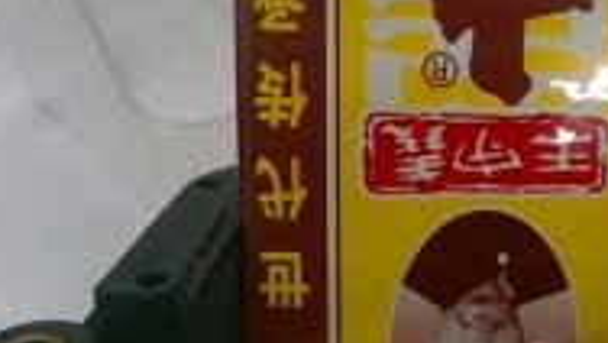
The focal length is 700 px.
[request] Tell me the distance from the camera to the box seen at (x=483, y=189).
[reply] Estimated at 77mm.
[request] Between point (x=11, y=211) and point (x=192, y=231), which is at greater depth?
[reply] Point (x=11, y=211) lies farther out.
[request] Need to know the nearer one: point (x=470, y=279) or point (x=27, y=40).
[reply] Point (x=470, y=279) is in front.
[request] How much distance separates the camera from point (x=270, y=66)?
[reply] 80mm.
[request] What's the camera depth reading for point (x=289, y=4)?
[reply] It's about 79mm away.
[request] Estimate the distance from the camera to point (x=24, y=17).
[reply] 199mm from the camera.
[request] how far is it point (x=270, y=66) to point (x=24, y=17)
[reply] Looks like 140mm.
